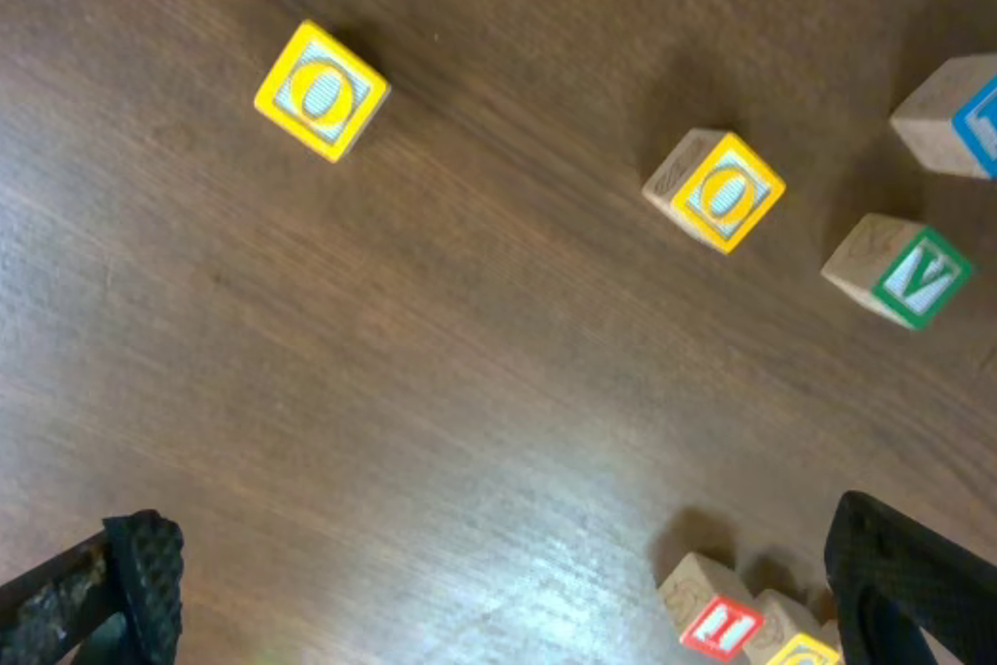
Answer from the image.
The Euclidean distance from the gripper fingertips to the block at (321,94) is 0.15 meters.
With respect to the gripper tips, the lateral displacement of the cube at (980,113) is 0.17 meters right.
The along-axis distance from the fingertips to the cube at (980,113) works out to 0.15 meters.
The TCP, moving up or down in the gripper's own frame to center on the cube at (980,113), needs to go 0.04 meters up.
